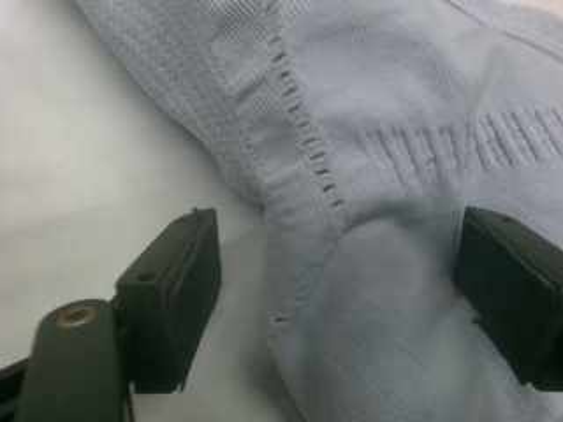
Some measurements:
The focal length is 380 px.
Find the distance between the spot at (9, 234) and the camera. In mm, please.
about 107 millimeters
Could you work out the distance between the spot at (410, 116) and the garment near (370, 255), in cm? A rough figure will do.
about 3 centimeters
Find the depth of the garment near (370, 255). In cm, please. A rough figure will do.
about 8 centimeters
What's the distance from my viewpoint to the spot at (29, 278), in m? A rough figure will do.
about 0.10 meters
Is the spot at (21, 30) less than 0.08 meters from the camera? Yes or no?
no
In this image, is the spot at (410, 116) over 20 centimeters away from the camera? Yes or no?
no
